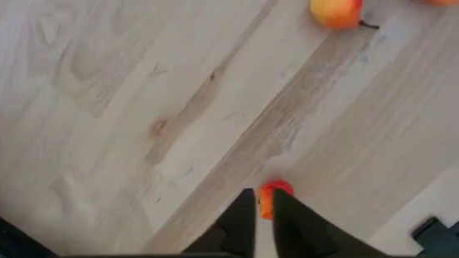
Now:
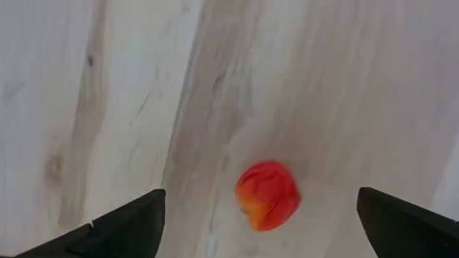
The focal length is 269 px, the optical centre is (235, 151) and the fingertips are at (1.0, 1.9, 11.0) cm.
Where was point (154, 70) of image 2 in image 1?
[246, 100]
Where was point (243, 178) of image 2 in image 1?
[266, 186]
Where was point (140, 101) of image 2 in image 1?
[229, 113]
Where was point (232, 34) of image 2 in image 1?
[301, 101]
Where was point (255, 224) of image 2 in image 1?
[262, 212]
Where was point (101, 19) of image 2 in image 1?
[231, 57]
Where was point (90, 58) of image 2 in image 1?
[213, 75]
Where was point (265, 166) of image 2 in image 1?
[280, 184]
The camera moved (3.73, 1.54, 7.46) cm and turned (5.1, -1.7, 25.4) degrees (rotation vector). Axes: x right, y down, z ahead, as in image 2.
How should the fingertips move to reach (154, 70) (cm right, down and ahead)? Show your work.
In image 1: (246, 100)
Lens distortion: small
Corrected for the turn = (246, 100) rotated by (-5.1, 1.7, -25.4) degrees = (236, 122)
Shift in x = 236 - 154 = 82 px
Pixels from centre = 236 - 235 = 1 px
Depth = (focal length * move right - pixels from centre * move ahead) / shift = (269 * 3.73 - 1 * 7.46) / 82 = (1003.37 - 7.46) / 82 = 995.91 / 82 = 12.1 cm
Right of the camera = (x - centre x) * depth / focal length = (154 - 235) * 12.1 / 269 = -3.6 cm
Down from the camera = (y - centre y) * depth / focal length = (70 - 151) * 12.1 / 269 = -3.6 cm
Offset = (right, down, depth) - fingertips = (-3.6, -3.6, 12.1) - (1.0, 1.9, 11.0) = (-4.6, -5.5, 1.1) cm
Would closing now pinch that exact spot? no
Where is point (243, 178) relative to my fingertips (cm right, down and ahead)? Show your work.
In image 1: (266, 186)
Lens distortion: small
Corrected for the turn = (266, 186) rotated by (-5.1, 1.7, -25.4) degrees = (292, 191)
Shift in x = 292 - 243 = 49 px
Pixels from centre = 292 - 235 = 57 px
Depth = (focal length * move right - pixels from centre * move ahead) / shift = (269 * 3.73 - 57 * 7.46) / 49 = (1003.37 - 425.22) / 49 = 578.15 / 49 = 11.8 cm
Right of the camera = (x - centre x) * depth / focal length = (243 - 235) * 11.8 / 269 = 0.4 cm
Down from the camera = (y - centre y) * depth / focal length = (178 - 151) * 11.8 / 269 = 1.2 cm
Offset = (right, down, depth) - fingertips = (0.4, 1.2, 11.8) - (1.0, 1.9, 11.0) = (-0.6, -0.7, 0.8) cm
Would closing now pinch that exact spot? maybe
